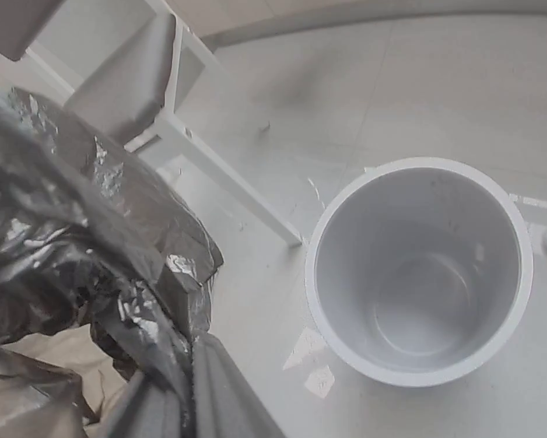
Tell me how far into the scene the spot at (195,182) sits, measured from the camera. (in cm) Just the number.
90.1
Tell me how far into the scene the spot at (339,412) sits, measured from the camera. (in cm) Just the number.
48.1
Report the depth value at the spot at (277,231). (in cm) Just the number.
59.7
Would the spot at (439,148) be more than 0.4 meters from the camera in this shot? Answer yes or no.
Yes.
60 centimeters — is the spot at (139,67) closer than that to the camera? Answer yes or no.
Yes.
